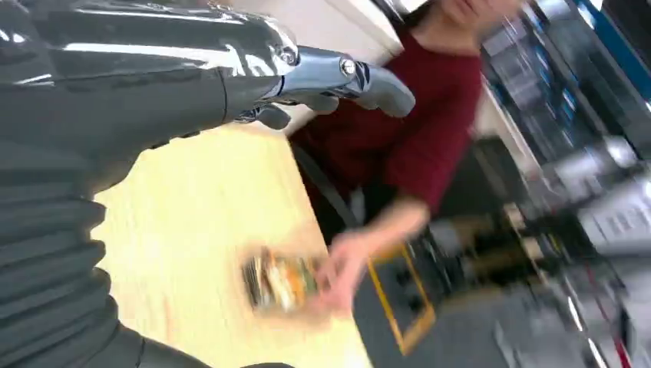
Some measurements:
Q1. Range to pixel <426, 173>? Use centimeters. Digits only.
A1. 58

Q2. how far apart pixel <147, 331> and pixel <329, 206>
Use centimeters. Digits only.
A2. 46

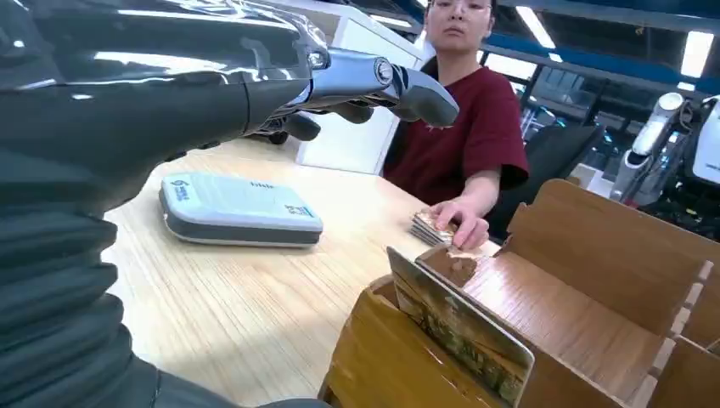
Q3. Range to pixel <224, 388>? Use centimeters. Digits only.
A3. 15

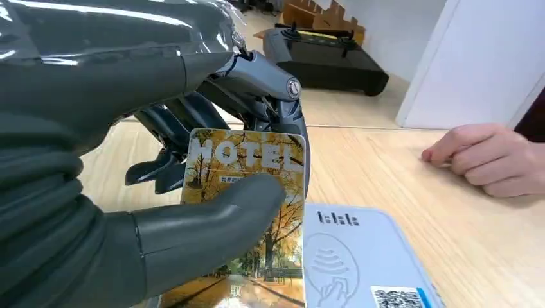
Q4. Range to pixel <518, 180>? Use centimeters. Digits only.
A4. 24

